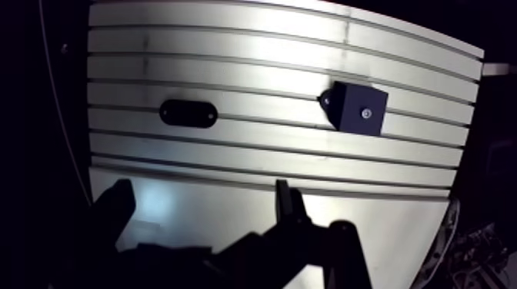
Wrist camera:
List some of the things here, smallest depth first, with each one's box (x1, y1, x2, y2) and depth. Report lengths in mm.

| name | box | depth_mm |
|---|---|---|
| black box | [319, 81, 388, 136] | 439 |
| black oval plate | [159, 99, 218, 128] | 494 |

